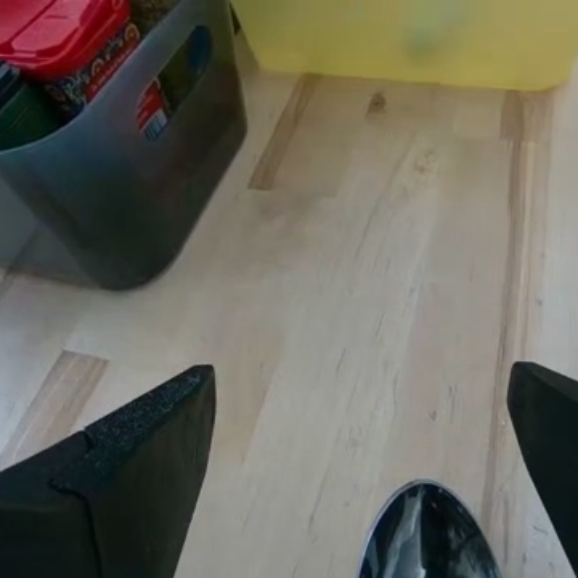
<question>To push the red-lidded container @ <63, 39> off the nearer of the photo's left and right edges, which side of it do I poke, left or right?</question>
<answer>right</answer>
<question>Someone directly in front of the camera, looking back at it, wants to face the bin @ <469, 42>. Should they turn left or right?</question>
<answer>left</answer>
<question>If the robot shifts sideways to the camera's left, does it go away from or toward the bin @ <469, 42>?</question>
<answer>away from</answer>
